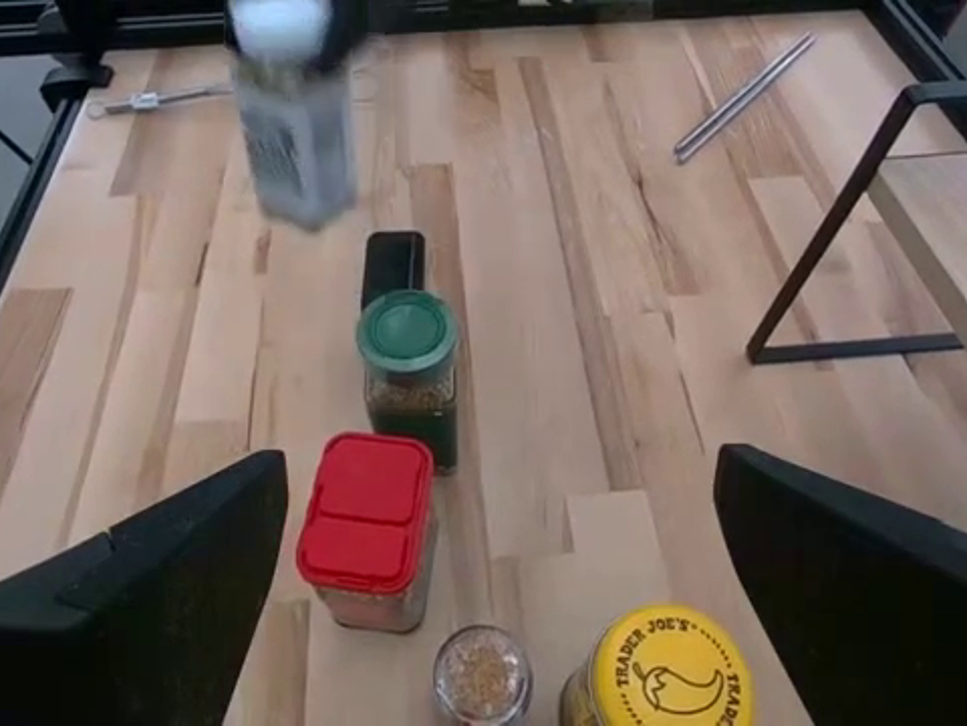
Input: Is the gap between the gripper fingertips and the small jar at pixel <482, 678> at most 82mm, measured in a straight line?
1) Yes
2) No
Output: 2
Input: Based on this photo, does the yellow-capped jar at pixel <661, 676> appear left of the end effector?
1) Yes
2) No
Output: 2
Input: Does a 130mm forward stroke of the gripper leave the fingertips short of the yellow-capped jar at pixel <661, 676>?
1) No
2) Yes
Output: 1
